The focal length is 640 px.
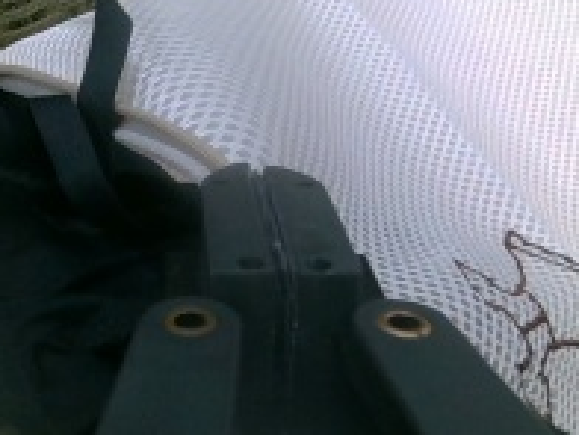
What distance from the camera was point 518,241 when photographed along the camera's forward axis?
247 mm

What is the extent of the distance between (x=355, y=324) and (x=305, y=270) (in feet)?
0.04

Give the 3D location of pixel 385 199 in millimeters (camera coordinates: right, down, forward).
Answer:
(34, -7, 245)

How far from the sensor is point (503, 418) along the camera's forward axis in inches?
2.41

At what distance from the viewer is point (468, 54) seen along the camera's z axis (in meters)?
0.30

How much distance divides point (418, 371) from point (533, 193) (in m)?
0.21

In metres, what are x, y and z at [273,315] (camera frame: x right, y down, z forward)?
(-0.002, 0.012, 0.082)

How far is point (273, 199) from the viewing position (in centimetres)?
9.7

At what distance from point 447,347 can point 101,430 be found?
1.44 inches

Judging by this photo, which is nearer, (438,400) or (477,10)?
(438,400)

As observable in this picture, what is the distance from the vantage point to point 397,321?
0.08 metres

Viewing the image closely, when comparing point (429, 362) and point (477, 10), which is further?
point (477, 10)

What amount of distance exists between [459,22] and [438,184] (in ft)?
0.34

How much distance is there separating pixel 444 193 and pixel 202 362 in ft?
0.66

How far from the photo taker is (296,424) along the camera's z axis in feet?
0.27

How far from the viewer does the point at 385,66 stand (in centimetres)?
27.7

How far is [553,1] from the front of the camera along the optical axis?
32.4 cm

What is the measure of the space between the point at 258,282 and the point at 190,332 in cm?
1.4

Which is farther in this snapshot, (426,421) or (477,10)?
(477,10)

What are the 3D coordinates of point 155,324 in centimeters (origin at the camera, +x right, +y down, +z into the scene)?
(-1.5, 1.2, 7.0)

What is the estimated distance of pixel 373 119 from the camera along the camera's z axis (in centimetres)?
26.0
